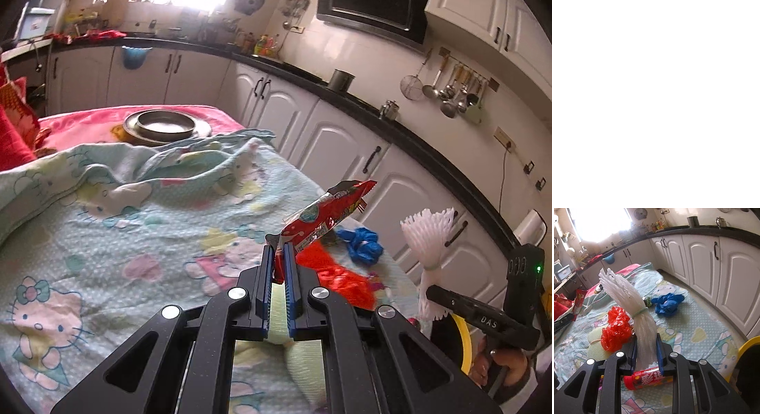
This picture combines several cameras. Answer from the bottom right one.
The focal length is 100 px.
Input: depth of the spot at column 607, row 235
[metres]
Output: Roughly 1.302 m.
Input: From the camera, how far is the crumpled red plastic bag at column 616, row 328, in metres?
Output: Roughly 0.180 m.
Input: i need the depth for the blue plastic bag at column 668, row 303
[metres]
Output: Roughly 0.230 m.
Input: How far does the camera sit from the spot at column 690, row 372, in metres?
Output: Roughly 0.066 m.
Input: Check whether the distance from the camera to the red candy tube at column 647, row 379 is below 0.2 m. Reply YES or NO.
Output: YES.
Input: Please compute the straight-line distance between the crumpled red plastic bag at column 616, row 328 and the blue plastic bag at column 668, row 303. [metres]
Output: Roughly 0.131 m.
Input: Based on this photo, what's the distance between the spot at column 607, row 235 and the red candy tube at column 647, row 379, in metres?
Output: Roughly 2.193 m.
